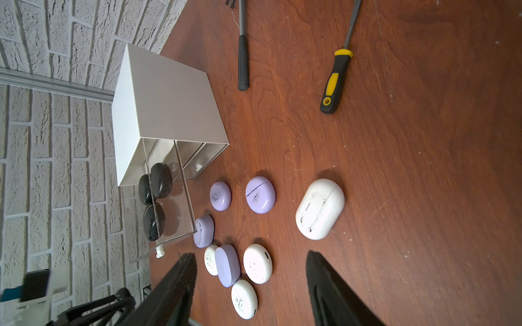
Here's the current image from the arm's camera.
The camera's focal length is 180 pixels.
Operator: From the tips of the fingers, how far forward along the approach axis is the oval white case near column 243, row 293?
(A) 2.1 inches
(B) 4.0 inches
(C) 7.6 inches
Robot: B
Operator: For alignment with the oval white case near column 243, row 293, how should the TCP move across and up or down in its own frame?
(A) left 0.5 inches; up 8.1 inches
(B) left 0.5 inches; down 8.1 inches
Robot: B
